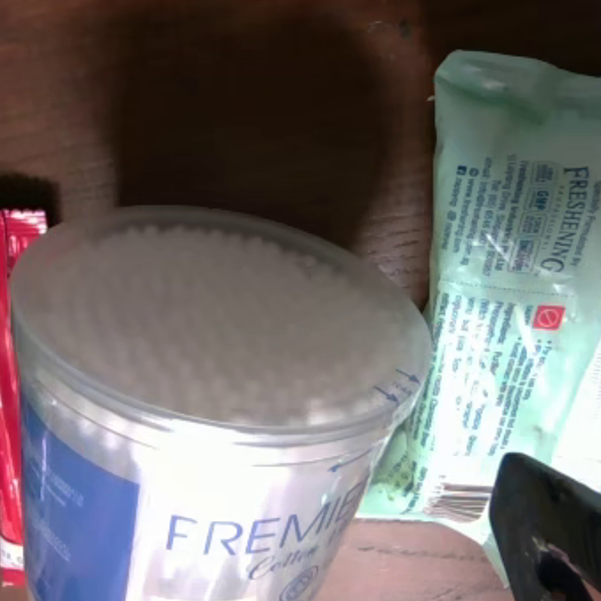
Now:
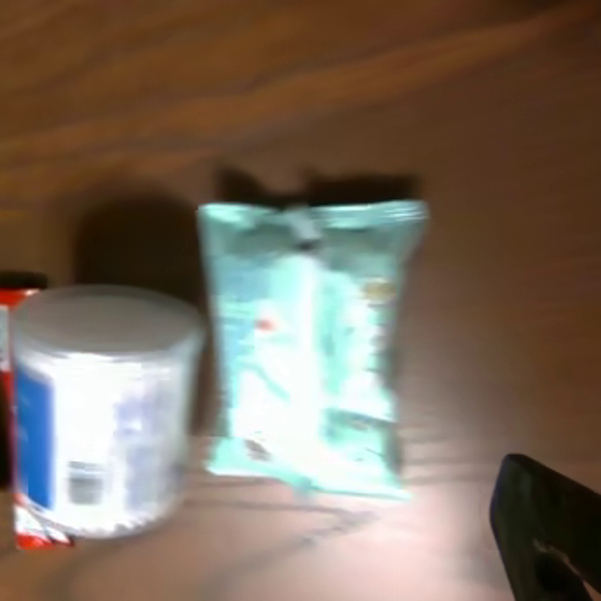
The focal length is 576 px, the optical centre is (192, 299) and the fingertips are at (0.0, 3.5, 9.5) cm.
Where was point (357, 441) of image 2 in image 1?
out of view
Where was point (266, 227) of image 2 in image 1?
[573, 109]
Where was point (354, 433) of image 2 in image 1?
out of view
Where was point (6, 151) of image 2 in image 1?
out of view
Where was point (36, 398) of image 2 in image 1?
[90, 491]
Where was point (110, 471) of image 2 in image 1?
out of view
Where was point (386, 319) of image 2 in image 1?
out of view
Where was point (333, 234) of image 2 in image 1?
out of view
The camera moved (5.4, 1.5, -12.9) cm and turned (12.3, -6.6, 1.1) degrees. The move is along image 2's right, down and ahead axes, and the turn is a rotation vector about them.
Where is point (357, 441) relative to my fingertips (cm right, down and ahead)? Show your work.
Match in image 1: out of view, so can't triangulate
Depth by eye ~ 23.8 cm
Right of the camera = (x - centre x) * depth / focal length = (357 - 192) * 23.8 / 576 = 6.8 cm
Down from the camera = (y - centre y) * depth / focal length = (441 - 299) * 23.8 / 576 = 5.9 cm
From the fingertips = (right, down, depth) - fingertips = (6.8, 5.9, 23.8) - (0.0, 3.5, 9.5) = (6.8, 2.4, 14.3) cm
Between the fingers? no
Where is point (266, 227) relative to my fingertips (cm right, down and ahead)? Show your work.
Match in image 1: (573, 109)
Lens distortion: small
Corrected for the turn = (573, 109) rotated by (-12.3, 6.6, -1.1) degrees = (651, 221)
Disparity in x = 651 - 266 = 385 px
Pixels from centre = 651 - 192 = 459 px
Depth = (focal length * move right - pixels from centre * move ahead) / disparity = (576 * 5.4 - 459 * (-12.9)) / 385 = (3110.4 - (-5921.1)) / 385 = 9031.5 / 385 = 23.5 cm
Right of the camera = (x - centre x) * depth / focal length = (266 - 192) * 23.5 / 576 = 3.0 cm
Down from the camera = (y - centre y) * depth / focal length = (227 - 299) * 23.5 / 576 = -2.9 cm
From the fingertips = (right, down, depth) - fingertips = (3.0, -2.9, 23.5) - (0.0, 3.5, 9.5) = (3.0, -6.4, 14.0) cm
Between the fingers? no
